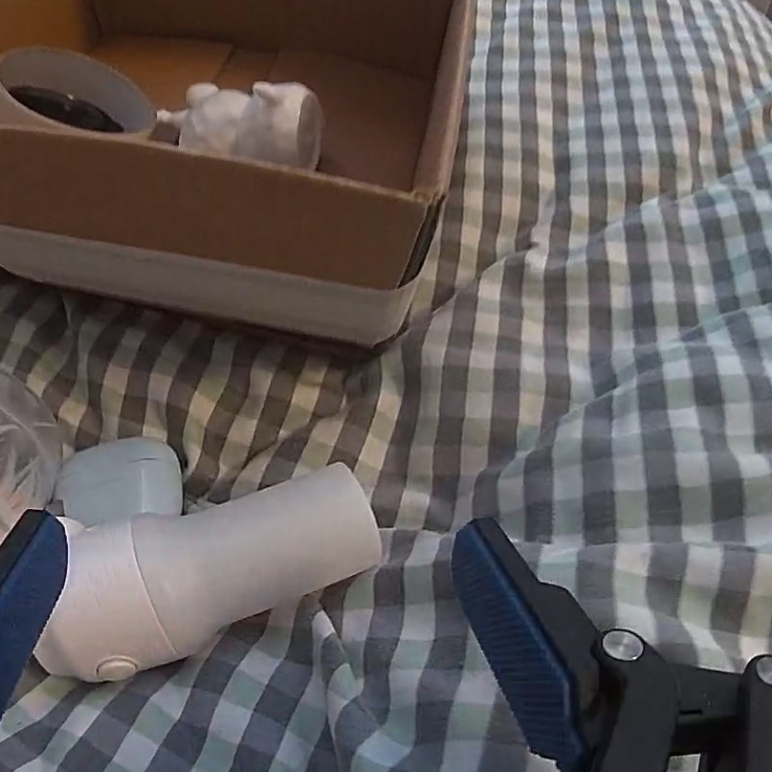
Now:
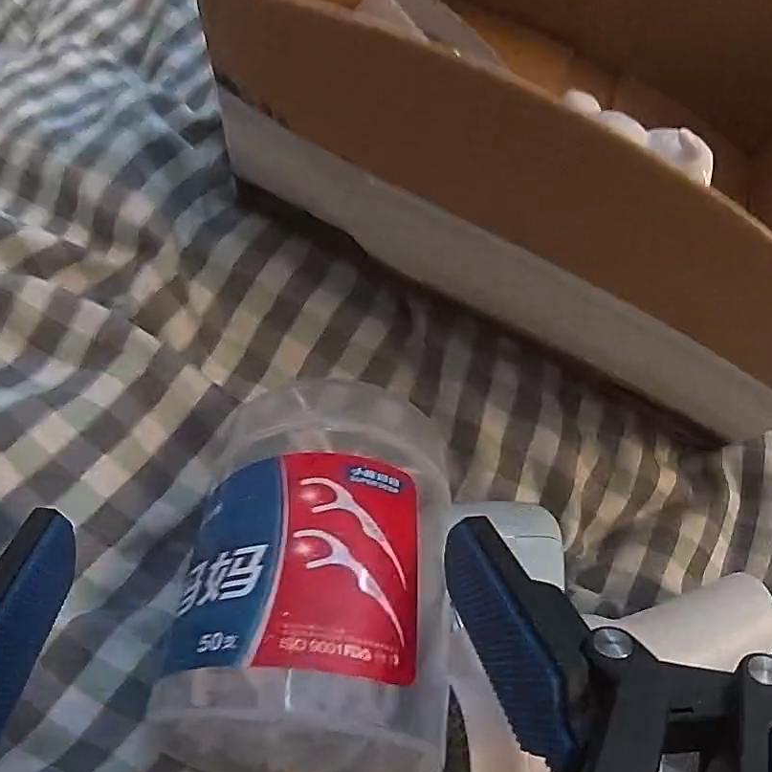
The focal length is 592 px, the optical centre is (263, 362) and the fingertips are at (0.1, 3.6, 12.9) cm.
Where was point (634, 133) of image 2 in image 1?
[225, 104]
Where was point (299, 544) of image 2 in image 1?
out of view
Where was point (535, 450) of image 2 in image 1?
[154, 393]
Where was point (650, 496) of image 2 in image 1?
[288, 413]
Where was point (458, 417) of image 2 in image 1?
[89, 380]
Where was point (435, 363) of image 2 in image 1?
[76, 342]
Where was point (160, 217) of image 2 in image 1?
out of view
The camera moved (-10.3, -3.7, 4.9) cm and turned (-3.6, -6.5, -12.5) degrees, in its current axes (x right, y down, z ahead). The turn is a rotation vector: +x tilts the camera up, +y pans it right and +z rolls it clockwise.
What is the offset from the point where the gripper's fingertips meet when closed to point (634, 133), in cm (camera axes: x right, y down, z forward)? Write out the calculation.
Same point in image 1: (225, 104)
Lens distortion: too large to triangulate
Estimated depth ≈ 17.6 cm
Right of the camera ≈ 13.8 cm
Down from the camera ≈ -8.5 cm
From the fingertips = (right, down, depth) − fingertips = (13.8, -8.5, 17.6) − (0.1, 3.6, 12.9) = (13.7, -12.1, 4.7) cm
Between the fingers? no
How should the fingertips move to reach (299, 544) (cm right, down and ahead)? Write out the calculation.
Same point in image 1: out of view, so can't triangulate
Estimated depth ≈ 10.6 cm
Right of the camera ≈ 0.7 cm
Down from the camera ≈ 3.4 cm
From the fingertips = (right, down, depth) − fingertips = (0.7, 3.4, 10.6) − (0.1, 3.6, 12.9) = (0.6, -0.2, -2.3) cm
Between the fingers? yes
